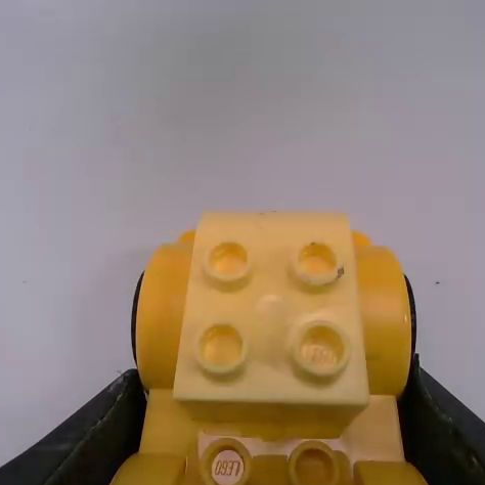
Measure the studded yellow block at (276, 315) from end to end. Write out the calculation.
Physical size ≈ 4.0 cm
Edge pixels: (269, 419), (284, 214)
Size in pixels = √((284 - 269)² + (419 - 214)²) = 206 px
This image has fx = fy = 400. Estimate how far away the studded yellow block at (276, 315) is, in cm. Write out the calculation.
Depth = focal length · physical size / size in pixels = 400 · 4.0 / 206 = 7.8 cm
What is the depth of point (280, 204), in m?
0.128
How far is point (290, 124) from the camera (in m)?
0.147
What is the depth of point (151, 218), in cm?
12.6
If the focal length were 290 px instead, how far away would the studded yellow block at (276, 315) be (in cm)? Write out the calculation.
Depth = focal length · physical size / size in pixels = 290 · 4.0 / 206 = 5.6 cm
